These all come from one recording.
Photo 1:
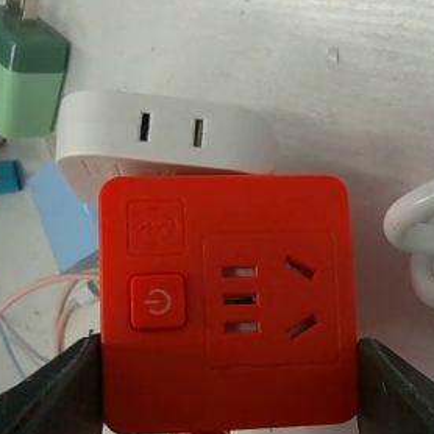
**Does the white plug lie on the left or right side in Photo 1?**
Left.

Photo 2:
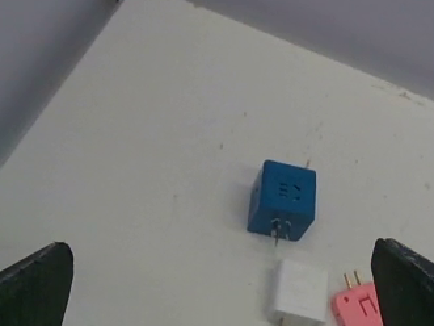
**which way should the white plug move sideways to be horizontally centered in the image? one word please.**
Left.

